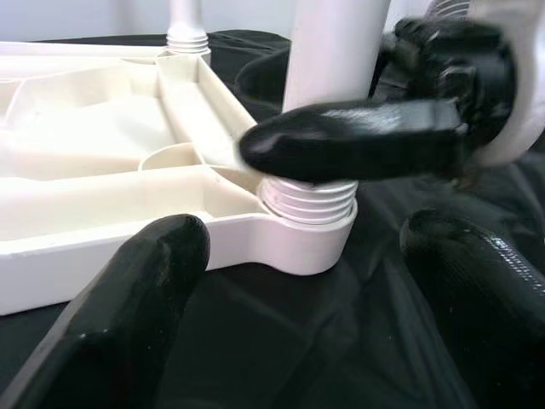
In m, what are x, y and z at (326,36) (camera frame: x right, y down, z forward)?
(0.019, -0.061, 0.127)

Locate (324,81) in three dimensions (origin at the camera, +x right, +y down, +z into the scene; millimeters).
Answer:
(19, -47, 133)

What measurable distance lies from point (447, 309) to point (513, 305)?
0.67 inches

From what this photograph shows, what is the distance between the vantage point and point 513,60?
0.109m

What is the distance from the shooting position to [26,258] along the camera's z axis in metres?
0.149

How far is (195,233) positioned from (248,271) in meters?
0.111

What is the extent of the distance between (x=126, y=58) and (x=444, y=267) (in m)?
0.363

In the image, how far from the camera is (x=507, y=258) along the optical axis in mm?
67

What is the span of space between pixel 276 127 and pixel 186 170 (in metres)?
0.091

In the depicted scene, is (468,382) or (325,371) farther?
(325,371)

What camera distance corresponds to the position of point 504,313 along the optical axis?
0.202 feet

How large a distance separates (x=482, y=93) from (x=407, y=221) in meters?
0.050

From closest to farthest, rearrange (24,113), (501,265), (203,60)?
(501,265)
(24,113)
(203,60)

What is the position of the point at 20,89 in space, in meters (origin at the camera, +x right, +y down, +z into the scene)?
(-0.201, -0.090, 0.274)

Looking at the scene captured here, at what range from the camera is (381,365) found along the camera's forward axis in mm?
155

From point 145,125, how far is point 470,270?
0.273m

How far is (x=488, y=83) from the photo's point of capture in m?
0.108

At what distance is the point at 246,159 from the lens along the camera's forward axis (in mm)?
122

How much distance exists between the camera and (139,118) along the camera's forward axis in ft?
0.980

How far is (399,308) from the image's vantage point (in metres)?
0.180

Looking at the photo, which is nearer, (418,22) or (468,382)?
(468,382)

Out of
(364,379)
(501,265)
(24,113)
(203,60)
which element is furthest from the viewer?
(203,60)

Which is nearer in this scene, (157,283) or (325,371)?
(157,283)
